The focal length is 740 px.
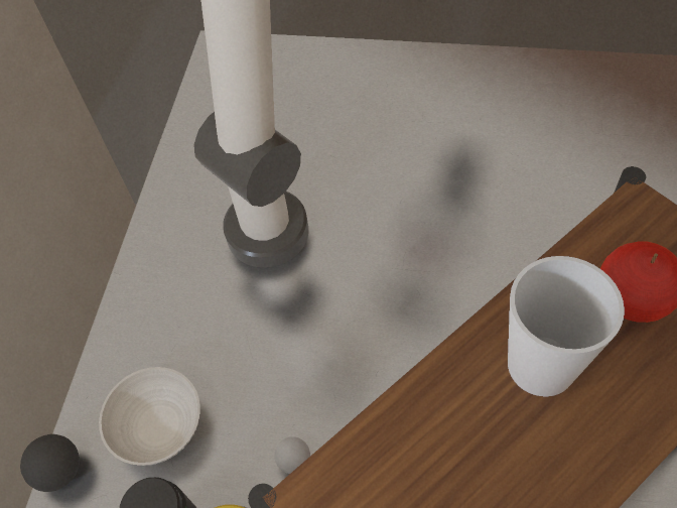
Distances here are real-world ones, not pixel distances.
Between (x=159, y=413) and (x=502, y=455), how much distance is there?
1.732 feet

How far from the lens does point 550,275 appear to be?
531mm

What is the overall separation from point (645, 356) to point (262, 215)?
0.545 meters

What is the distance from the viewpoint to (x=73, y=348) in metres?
1.625

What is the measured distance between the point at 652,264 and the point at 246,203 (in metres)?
0.543

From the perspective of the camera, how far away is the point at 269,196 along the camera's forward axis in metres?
0.935

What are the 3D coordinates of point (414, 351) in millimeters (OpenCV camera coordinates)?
(99, 126, 971)

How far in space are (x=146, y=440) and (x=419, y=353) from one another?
0.363m

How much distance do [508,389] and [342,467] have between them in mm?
141

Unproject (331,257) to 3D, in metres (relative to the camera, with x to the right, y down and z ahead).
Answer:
(-0.009, 0.005, 1.057)

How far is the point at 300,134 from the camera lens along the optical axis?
3.888ft

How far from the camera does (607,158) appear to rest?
1119 millimetres

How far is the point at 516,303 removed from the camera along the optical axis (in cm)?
52.8

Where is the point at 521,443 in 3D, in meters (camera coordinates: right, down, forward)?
(0.135, 0.140, 0.553)

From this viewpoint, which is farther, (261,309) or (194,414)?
(261,309)

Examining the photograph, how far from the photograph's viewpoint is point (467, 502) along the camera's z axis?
0.533m

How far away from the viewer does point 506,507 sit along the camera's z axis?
20.84 inches

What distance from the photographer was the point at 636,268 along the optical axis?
1.841 ft

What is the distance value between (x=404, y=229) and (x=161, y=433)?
0.435 m
